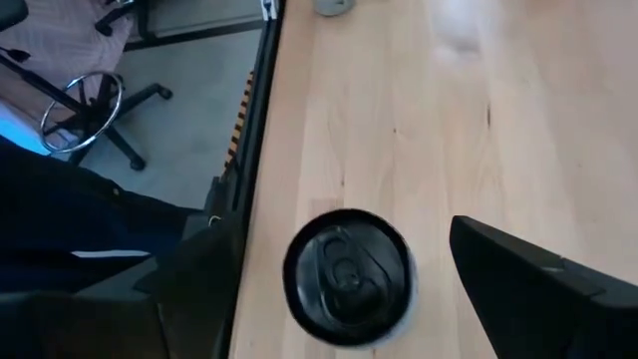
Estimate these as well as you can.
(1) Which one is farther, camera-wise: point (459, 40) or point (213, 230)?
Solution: Point (459, 40)
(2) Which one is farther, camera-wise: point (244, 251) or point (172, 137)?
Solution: Point (172, 137)
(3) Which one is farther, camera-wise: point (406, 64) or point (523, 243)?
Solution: Point (406, 64)
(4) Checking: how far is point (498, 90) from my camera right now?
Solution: ~31.6 centimetres
